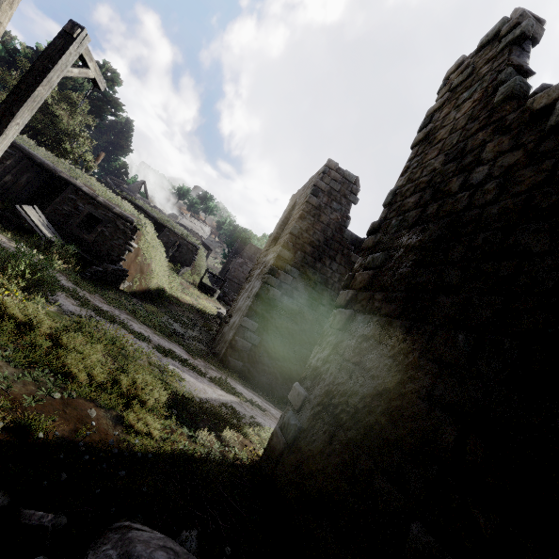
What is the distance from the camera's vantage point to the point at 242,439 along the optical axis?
6666 millimetres

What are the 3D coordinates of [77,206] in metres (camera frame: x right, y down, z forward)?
(-9.23, -3.35, 13.89)

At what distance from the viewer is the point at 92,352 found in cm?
550

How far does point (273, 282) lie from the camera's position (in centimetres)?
1312

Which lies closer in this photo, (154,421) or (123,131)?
(154,421)

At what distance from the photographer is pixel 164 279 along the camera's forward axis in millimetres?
19090

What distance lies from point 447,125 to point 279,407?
995cm

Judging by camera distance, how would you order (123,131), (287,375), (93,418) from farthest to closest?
1. (123,131)
2. (287,375)
3. (93,418)

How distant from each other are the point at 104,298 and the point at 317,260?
27.8 feet

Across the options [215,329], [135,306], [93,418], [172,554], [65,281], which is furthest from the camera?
[215,329]

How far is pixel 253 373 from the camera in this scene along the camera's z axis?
42.2 feet

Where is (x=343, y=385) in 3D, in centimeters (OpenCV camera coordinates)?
(97, 158, 451)

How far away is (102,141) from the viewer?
55.9 m

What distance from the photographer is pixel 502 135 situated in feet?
13.4

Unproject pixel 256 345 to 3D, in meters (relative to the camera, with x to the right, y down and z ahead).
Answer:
(-0.97, 2.82, 12.92)

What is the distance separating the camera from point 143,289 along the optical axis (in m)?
15.9

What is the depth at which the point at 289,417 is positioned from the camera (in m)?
5.48

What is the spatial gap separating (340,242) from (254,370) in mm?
6907

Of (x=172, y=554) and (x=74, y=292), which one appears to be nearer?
(x=172, y=554)

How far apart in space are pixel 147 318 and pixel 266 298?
4746 millimetres

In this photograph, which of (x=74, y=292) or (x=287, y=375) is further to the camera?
(x=287, y=375)

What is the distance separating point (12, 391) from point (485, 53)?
9677mm

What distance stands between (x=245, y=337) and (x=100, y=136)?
60.3m
